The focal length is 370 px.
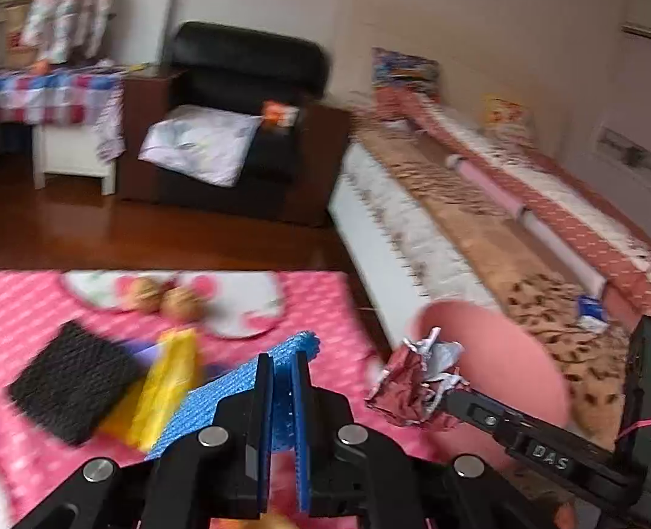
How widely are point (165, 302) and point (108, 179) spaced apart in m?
1.358

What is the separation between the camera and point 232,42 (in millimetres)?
1600

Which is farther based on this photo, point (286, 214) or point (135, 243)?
point (286, 214)

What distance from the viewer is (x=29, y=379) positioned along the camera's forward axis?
7.75 inches

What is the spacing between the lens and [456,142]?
1.247 meters

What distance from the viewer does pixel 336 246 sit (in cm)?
159.8

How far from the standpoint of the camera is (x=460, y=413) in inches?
9.05

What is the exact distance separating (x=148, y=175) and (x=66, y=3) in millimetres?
951

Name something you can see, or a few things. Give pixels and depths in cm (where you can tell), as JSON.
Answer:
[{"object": "yellow bag", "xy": [165, 387], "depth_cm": 23.7}, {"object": "bed", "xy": [497, 236], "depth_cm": 79.3}, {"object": "bin", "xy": [510, 363], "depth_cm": 46.1}, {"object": "blue foam net", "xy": [202, 410]}, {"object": "black net", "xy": [75, 380]}]

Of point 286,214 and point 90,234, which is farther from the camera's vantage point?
point 286,214

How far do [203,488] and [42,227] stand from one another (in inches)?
60.03

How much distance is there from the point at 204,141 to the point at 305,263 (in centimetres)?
61.2

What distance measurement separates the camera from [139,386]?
9.71 inches

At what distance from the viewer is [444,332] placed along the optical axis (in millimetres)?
466

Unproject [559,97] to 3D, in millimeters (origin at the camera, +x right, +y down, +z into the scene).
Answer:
(1757, -1217, 2147)

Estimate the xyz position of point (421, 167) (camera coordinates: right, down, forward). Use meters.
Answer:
(0.308, -0.305, 1.134)

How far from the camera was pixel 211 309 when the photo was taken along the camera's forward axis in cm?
36.5

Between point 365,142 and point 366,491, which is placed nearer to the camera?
point 366,491
